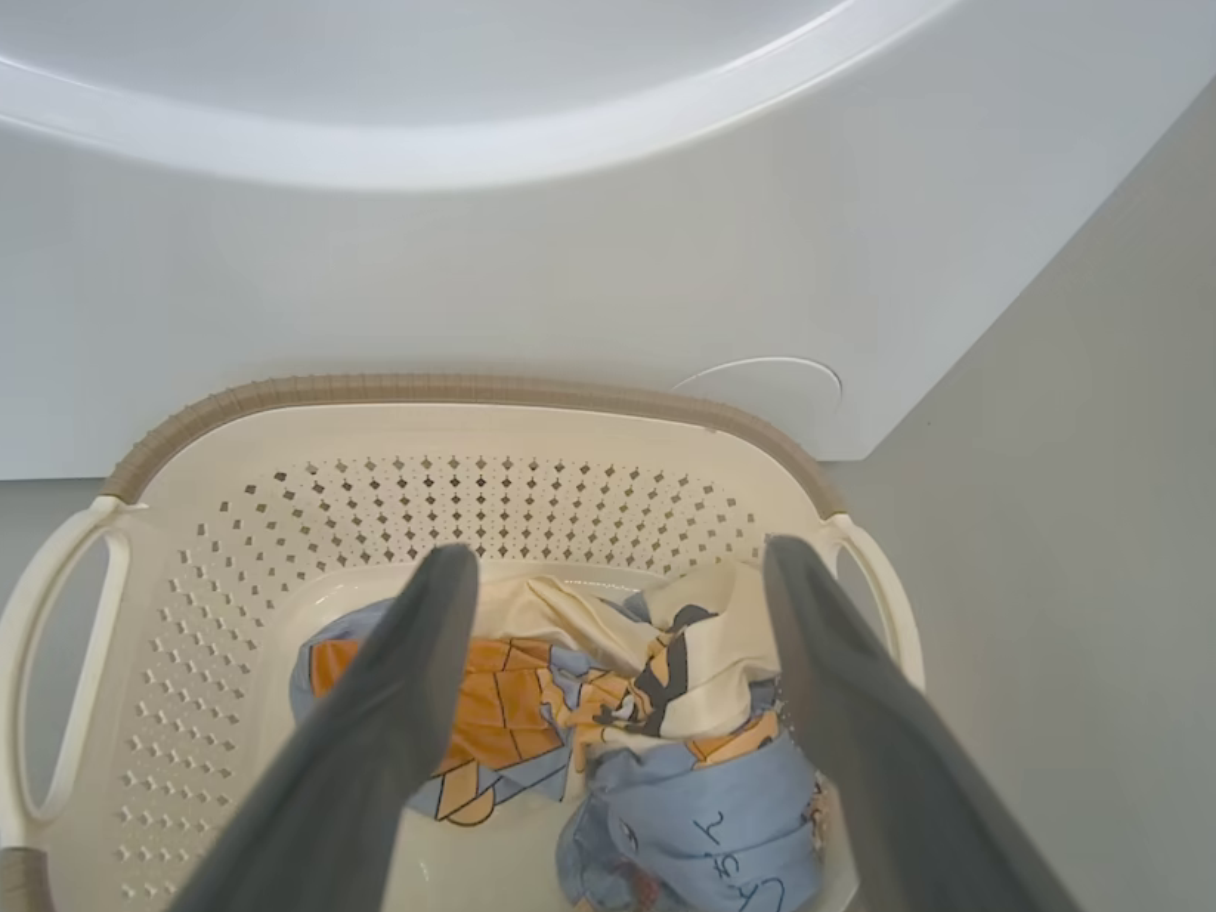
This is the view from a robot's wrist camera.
If an object at the centre and the handle were listed from right to left, would the handle be listed after or before the centre object? Answer: After.
To drag the handle toward the centre of the photo, which way should it be pulled, left or right? Answer: Right.
